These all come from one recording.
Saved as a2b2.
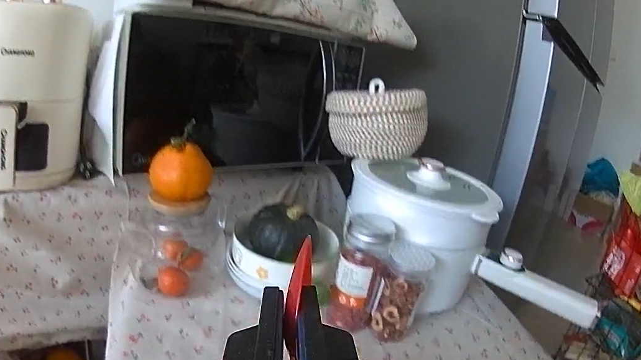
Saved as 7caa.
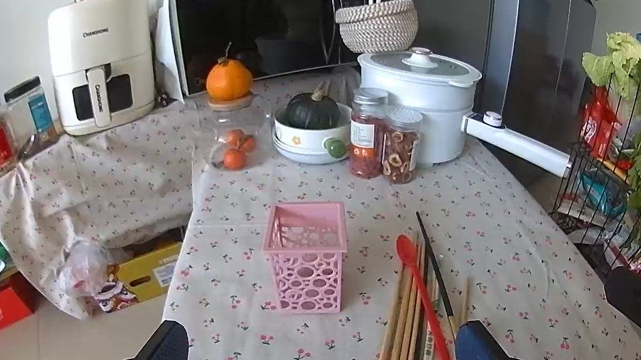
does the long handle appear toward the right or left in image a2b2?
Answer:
Left
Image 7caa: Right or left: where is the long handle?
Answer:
Right
